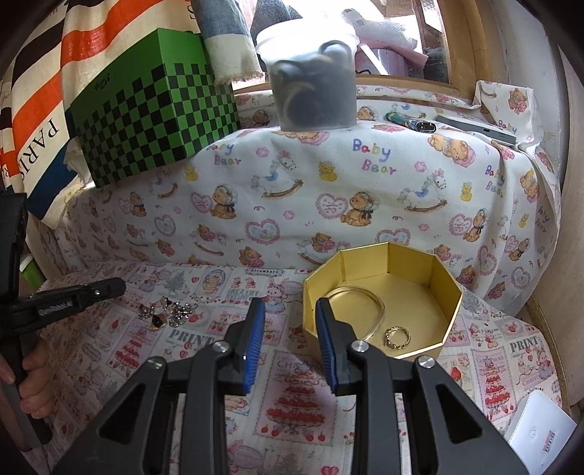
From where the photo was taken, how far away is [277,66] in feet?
0.474

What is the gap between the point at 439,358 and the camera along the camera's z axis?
134mm

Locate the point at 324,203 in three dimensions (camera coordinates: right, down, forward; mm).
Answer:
(30, -39, 197)

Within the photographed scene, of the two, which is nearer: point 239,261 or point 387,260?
point 387,260

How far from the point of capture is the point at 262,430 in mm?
113

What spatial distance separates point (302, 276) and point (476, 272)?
0.209m

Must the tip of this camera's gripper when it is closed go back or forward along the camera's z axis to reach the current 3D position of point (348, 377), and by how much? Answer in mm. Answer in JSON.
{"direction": "back", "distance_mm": 63}

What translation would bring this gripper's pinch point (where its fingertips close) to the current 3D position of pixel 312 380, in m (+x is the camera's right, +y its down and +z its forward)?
(0.015, 0.061, 0.013)

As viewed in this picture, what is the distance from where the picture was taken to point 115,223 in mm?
265

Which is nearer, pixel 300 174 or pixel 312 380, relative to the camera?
pixel 312 380

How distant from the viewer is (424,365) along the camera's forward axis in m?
0.062

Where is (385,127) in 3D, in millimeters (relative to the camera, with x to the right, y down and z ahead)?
(84, -105, 165)

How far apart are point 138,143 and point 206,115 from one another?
0.243 feet

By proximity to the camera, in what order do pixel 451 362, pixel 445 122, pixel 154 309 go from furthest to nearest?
pixel 154 309
pixel 445 122
pixel 451 362

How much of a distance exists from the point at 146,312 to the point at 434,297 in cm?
30.4

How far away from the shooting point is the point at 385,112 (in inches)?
8.41

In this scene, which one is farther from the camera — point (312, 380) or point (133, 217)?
point (133, 217)

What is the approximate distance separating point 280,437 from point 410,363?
4.11 inches

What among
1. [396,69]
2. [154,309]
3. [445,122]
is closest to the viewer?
[445,122]

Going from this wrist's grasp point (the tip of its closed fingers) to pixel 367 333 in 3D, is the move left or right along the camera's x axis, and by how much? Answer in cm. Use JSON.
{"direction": "right", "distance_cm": 6.1}

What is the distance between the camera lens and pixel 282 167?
0.602 ft

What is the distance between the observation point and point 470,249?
0.603ft

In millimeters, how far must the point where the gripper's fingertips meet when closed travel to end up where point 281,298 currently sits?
89

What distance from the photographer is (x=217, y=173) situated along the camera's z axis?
196 millimetres

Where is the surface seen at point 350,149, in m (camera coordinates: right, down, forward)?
(0.047, -0.075, 0.158)

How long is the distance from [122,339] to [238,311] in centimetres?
14.4

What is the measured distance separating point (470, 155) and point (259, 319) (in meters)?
0.204
